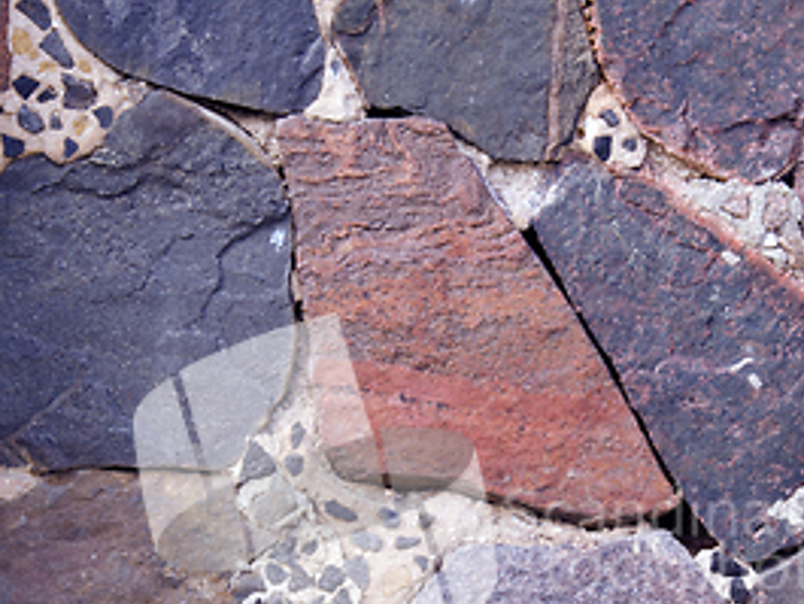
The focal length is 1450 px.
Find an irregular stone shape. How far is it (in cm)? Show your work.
Location: (459, 320)
Edge pixels: (295, 122), (623, 514)
Size in pixels = sqrt((623 - 295)**2 + (514 - 122)**2) = 511 px
Physical size ~ 33.0 cm
Distance = focal length * physical size / size in pixels = 1450 * 33.0 / 511 = 93.6 cm
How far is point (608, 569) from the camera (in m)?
0.955
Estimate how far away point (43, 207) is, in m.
0.913
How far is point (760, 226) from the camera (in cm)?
96.9
